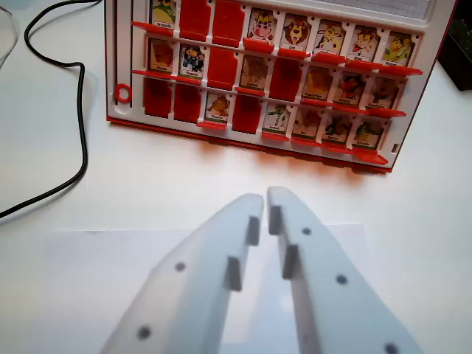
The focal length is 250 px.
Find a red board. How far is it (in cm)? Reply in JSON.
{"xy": [228, 21], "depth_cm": 23.4}
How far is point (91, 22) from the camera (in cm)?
34.7
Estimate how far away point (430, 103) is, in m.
0.322
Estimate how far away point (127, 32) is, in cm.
24.4
